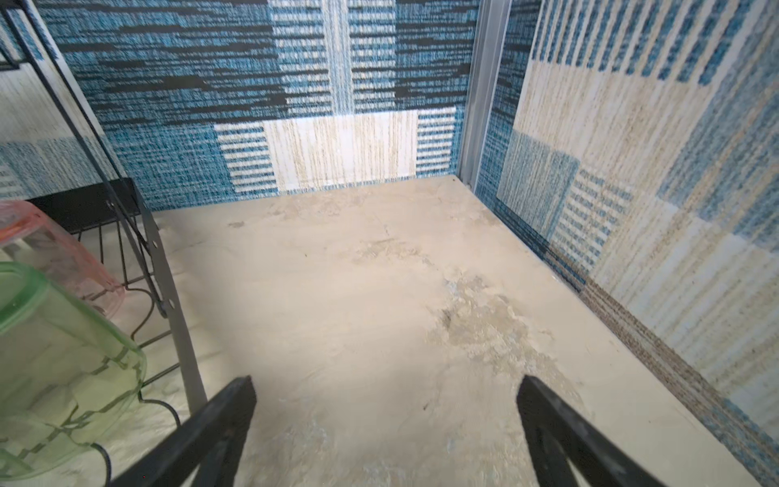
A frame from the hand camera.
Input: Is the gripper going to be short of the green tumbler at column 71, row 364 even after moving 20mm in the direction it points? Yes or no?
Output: yes
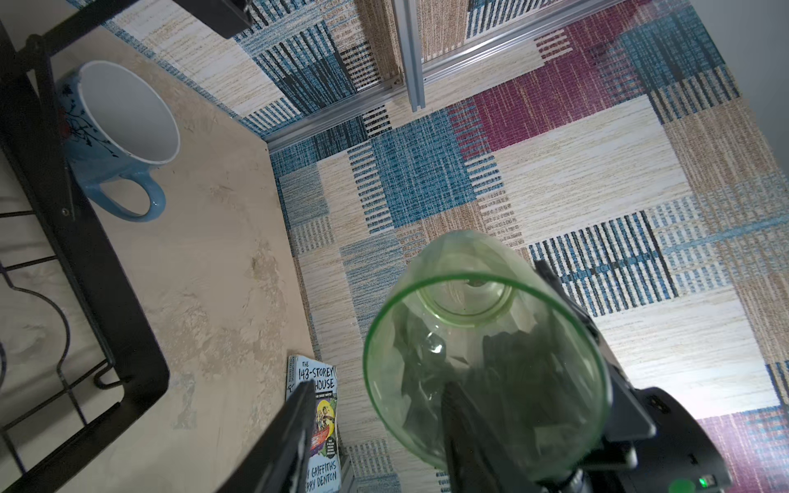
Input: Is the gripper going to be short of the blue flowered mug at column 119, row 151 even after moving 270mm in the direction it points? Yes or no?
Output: no
